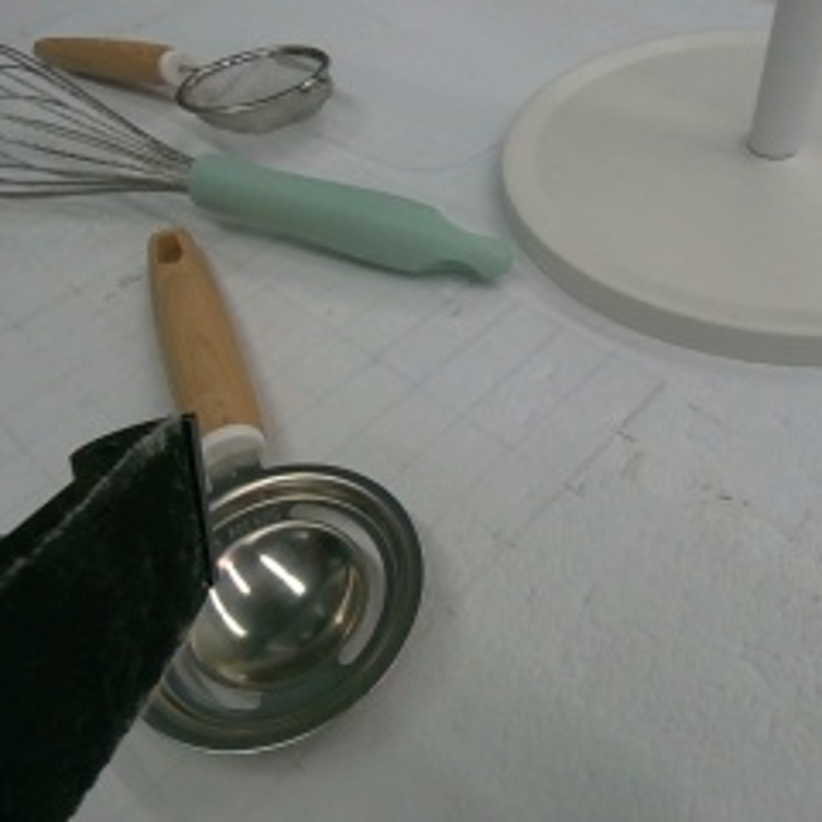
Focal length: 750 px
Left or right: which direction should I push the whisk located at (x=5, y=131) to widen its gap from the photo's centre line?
Left.
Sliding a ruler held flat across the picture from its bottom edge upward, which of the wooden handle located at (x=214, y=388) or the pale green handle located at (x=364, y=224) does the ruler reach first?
The wooden handle.
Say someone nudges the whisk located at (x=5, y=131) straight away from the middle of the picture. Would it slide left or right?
Left.
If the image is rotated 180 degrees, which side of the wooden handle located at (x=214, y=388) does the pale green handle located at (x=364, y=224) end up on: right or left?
Left.
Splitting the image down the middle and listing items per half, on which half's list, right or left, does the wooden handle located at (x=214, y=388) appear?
Left.
